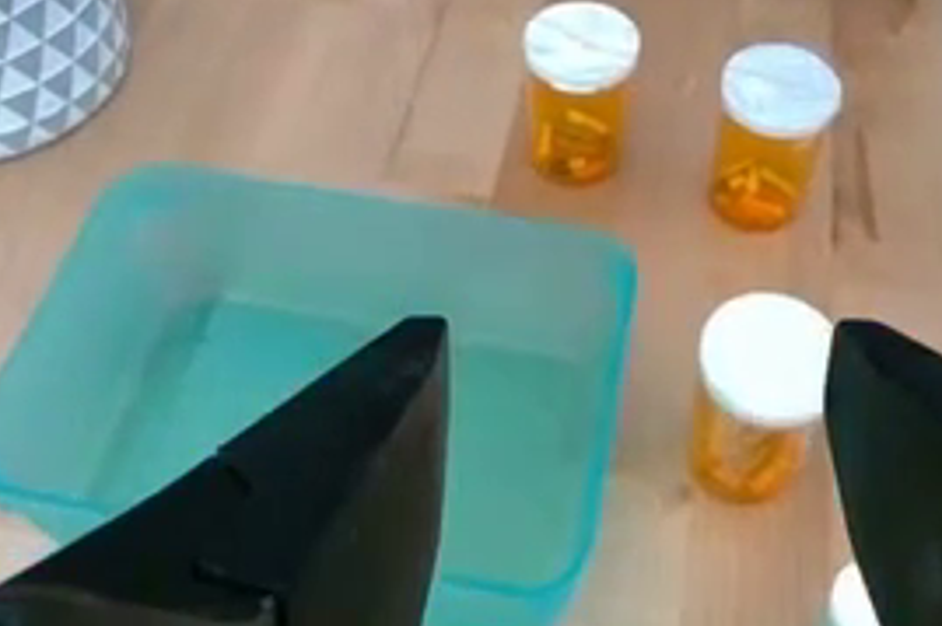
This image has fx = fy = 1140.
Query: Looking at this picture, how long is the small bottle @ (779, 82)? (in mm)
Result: 75 mm
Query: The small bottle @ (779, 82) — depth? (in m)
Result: 0.434 m
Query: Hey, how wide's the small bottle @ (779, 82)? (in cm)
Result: 3.8 cm
